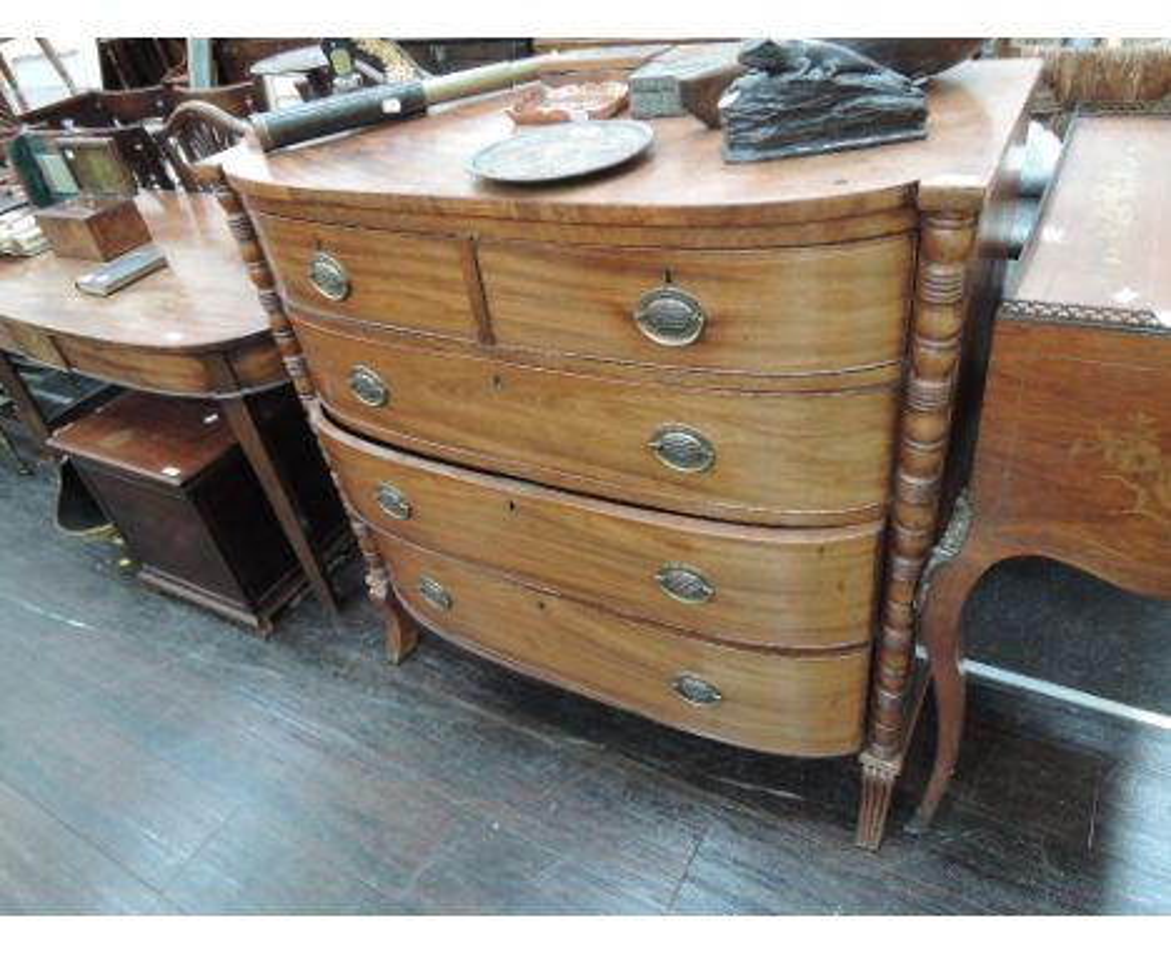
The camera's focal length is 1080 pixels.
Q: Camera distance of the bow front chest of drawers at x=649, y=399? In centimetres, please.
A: Around 167.0 centimetres.
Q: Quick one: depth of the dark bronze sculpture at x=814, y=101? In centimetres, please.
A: Around 152.0 centimetres.
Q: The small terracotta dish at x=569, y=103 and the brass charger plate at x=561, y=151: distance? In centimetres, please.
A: Around 31.5 centimetres.
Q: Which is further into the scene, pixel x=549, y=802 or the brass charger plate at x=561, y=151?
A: Pixel x=549, y=802.
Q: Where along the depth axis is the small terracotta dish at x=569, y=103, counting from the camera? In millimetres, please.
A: Around 1924 millimetres.
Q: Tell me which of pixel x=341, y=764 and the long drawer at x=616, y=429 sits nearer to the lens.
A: The long drawer at x=616, y=429.
